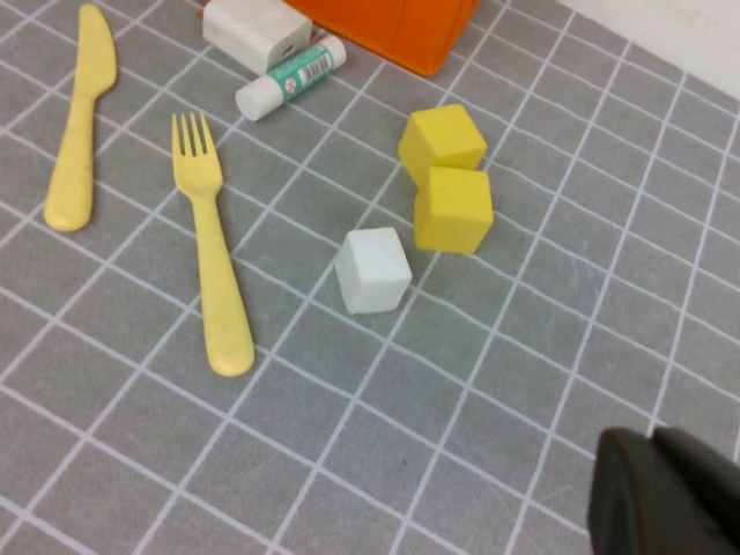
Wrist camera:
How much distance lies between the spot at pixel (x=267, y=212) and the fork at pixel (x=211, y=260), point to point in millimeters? 53 millimeters.
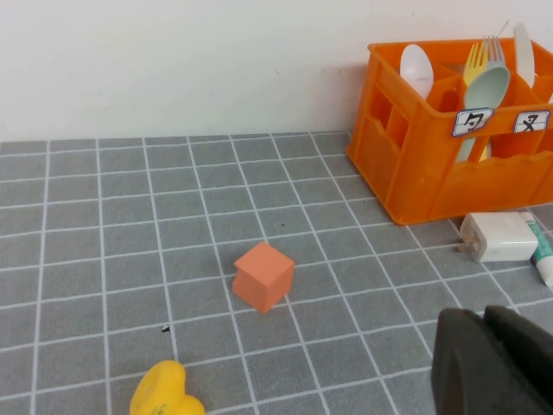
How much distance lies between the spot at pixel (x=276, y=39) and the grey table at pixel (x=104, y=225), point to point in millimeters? 282 millimeters.
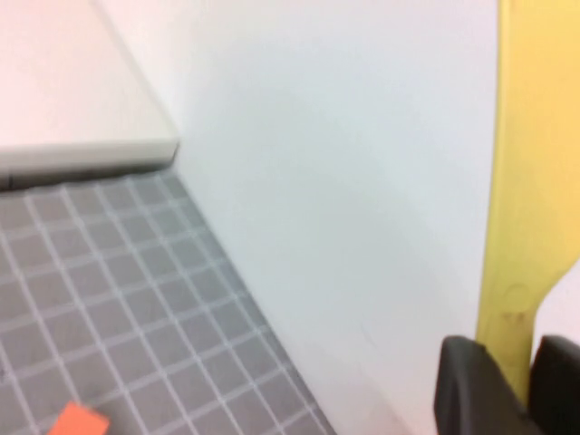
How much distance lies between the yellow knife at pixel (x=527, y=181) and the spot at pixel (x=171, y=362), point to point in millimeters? 490 millimeters.
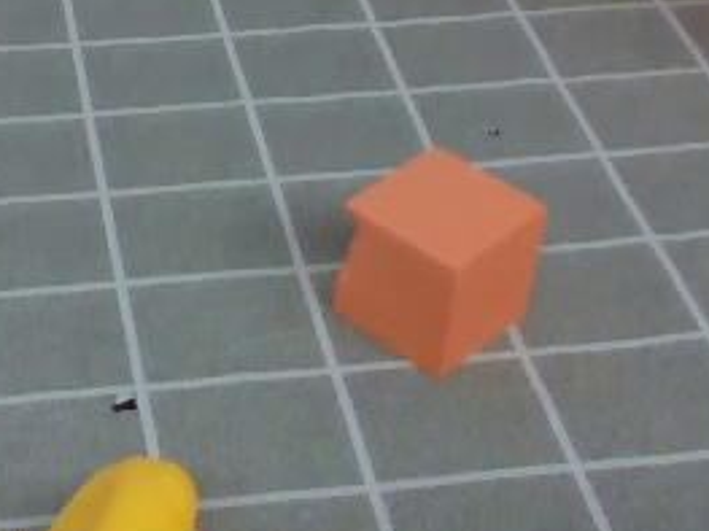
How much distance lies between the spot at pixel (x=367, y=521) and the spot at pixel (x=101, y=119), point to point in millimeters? 183 millimeters.
